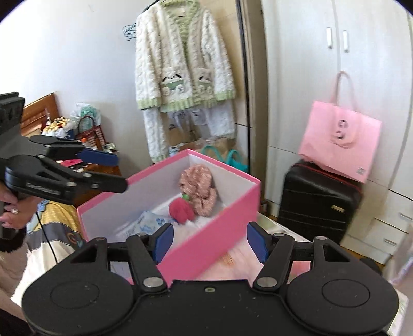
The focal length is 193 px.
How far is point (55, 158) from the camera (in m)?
0.180
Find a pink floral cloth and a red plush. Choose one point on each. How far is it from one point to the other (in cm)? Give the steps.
Pink floral cloth: pixel (199, 186), depth ~ 40.8 cm
Red plush: pixel (180, 210), depth ~ 37.6 cm
Difference across the image ~ 5.8 cm
Depth difference = 40.8 - 37.6 = 3.2 cm
Total distance = sqrt(difference across the image**2 + depth difference**2) = sqrt(5.8**2 + 3.2**2) = 6.6 cm
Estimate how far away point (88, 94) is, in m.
1.085
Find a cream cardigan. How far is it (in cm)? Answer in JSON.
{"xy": [183, 59], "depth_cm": 82.1}
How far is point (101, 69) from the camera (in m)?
1.051
